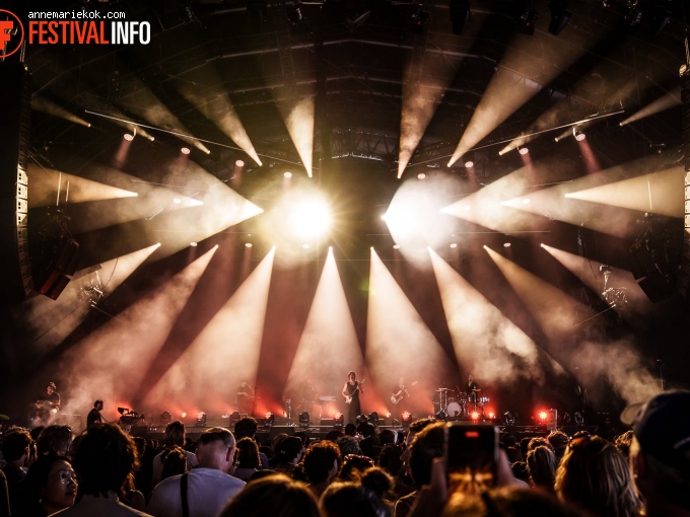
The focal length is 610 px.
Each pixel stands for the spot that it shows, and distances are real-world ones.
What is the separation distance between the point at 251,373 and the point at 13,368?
6.89 m

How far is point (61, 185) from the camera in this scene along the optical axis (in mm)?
11901

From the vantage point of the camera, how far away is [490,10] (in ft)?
32.5

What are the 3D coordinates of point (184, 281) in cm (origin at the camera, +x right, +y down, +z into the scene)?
(-454, 65, 1731)

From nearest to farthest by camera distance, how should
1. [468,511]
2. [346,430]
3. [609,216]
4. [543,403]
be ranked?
[468,511], [346,430], [609,216], [543,403]

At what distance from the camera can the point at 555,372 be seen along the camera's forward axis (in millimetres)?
15875

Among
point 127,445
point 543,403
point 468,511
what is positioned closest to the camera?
point 468,511

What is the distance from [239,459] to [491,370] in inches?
534

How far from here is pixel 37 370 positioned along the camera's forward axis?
45.5ft

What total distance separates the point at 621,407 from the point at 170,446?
11.4 m

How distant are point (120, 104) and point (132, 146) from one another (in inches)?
49.2

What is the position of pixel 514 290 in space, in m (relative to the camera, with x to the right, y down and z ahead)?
(4.69, 0.88, 16.74)

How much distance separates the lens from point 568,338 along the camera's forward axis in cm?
1540

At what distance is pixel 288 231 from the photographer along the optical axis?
16.0 metres

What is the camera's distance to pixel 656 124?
1075cm

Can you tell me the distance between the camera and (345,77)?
42.9ft

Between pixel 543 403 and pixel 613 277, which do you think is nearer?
pixel 613 277

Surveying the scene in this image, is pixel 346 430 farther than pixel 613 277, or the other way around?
pixel 613 277

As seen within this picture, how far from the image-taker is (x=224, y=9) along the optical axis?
10.2 m

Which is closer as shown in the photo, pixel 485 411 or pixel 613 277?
pixel 613 277

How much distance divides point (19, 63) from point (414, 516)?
8.44 metres

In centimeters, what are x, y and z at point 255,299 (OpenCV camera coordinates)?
(-272, 124, 1851)

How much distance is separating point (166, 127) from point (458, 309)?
9.64m
